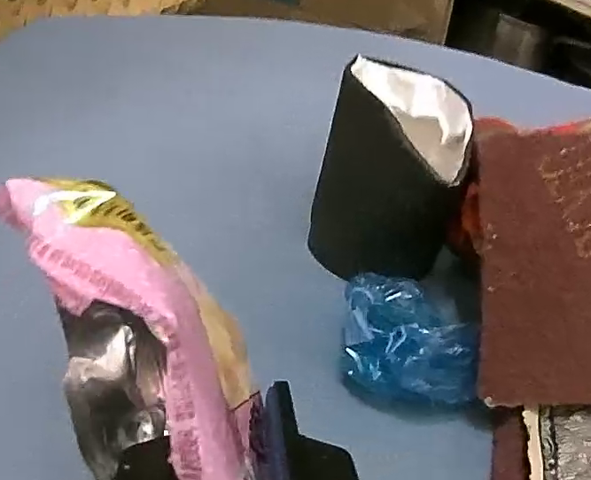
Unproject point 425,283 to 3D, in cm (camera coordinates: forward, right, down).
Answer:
(22.7, 5.5, 1.8)

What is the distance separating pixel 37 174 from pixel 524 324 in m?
0.221

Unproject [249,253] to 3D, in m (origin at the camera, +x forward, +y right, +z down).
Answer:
(0.223, -0.019, 0.006)

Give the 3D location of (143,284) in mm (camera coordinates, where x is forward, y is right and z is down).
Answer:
(93, -26, 8)

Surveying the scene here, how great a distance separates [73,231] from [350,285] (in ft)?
0.335

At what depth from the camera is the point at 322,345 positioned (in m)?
0.192

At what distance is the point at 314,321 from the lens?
20.0 cm

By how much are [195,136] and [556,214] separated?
0.194 meters

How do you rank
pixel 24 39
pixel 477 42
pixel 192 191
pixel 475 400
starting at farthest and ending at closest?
1. pixel 477 42
2. pixel 24 39
3. pixel 192 191
4. pixel 475 400

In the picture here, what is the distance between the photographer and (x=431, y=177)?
0.170 metres

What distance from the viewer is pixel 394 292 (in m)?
0.173

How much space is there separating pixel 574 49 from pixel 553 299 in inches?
34.99

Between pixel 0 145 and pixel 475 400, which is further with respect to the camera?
pixel 0 145

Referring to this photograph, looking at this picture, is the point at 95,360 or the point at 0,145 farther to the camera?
the point at 0,145

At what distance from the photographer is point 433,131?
0.576 ft

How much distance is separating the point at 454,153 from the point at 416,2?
23.09 inches

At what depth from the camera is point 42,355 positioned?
16.6 centimetres

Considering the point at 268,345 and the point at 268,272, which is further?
the point at 268,272

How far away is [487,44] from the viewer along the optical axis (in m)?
0.876

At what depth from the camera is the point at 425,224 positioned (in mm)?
185

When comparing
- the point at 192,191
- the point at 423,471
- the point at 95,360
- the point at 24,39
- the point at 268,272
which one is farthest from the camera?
the point at 24,39

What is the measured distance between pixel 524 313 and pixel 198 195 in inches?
6.03

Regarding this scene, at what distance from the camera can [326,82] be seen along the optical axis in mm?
362
